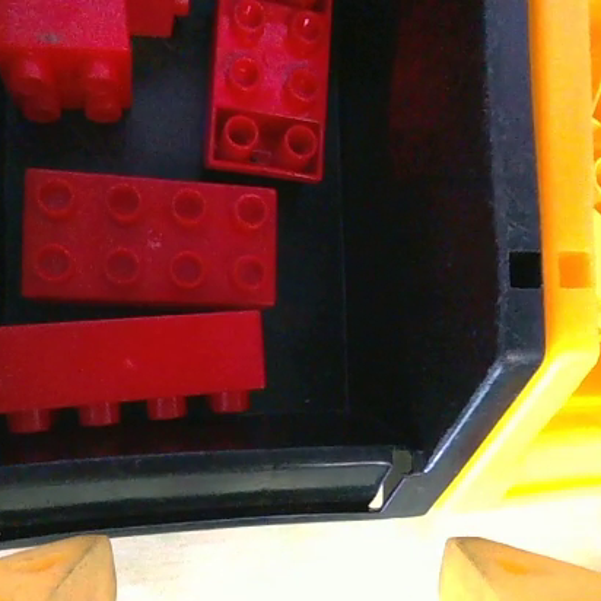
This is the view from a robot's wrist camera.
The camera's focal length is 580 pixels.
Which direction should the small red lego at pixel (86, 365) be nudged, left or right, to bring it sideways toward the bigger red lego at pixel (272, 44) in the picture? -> right
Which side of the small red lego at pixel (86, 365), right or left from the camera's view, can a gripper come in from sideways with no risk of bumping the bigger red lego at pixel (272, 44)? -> left
